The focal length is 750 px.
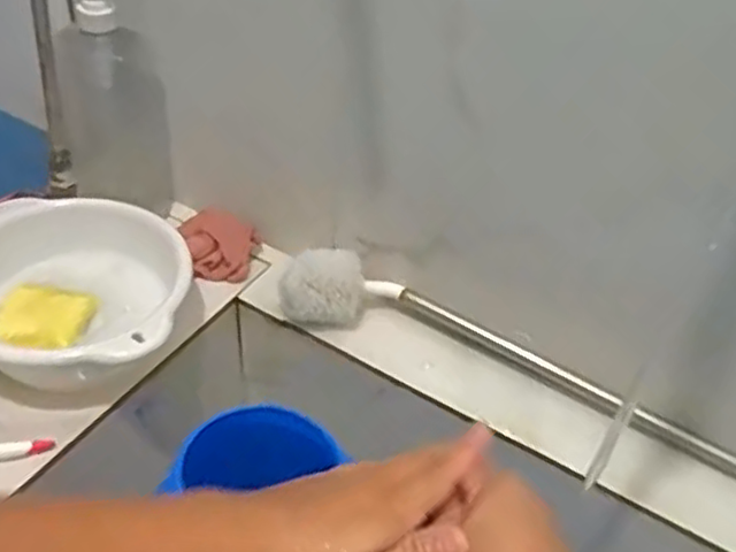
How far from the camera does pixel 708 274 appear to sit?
0.625m

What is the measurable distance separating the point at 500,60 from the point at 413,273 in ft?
0.750

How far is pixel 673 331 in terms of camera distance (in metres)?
0.641

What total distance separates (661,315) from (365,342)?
270 mm

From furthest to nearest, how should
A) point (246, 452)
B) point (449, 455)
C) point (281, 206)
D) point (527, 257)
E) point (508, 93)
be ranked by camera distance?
1. point (281, 206)
2. point (527, 257)
3. point (508, 93)
4. point (246, 452)
5. point (449, 455)

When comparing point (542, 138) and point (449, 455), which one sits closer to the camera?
point (449, 455)

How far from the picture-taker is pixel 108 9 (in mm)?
680

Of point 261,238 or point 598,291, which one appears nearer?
point 598,291

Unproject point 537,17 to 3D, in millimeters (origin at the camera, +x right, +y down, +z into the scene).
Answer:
(134, -204, 590)

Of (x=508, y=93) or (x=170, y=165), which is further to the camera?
(x=170, y=165)

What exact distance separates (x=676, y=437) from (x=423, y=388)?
0.225 metres

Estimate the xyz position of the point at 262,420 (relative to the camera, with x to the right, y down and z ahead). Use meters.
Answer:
(-0.075, 0.103, 0.532)

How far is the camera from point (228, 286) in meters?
0.760

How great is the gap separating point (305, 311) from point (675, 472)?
1.179 ft

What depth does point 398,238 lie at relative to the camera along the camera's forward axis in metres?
0.733

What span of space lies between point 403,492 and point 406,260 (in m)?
0.342

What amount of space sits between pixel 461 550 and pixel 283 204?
460 millimetres

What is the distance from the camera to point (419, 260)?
0.737 m

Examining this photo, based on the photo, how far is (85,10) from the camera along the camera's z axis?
2.209ft

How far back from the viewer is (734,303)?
62.4 cm

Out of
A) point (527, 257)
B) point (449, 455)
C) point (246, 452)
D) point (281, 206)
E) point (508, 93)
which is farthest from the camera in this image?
point (281, 206)

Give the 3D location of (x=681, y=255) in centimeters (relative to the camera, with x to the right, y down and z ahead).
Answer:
(26.5, -1.7, 63.3)

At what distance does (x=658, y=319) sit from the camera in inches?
25.53
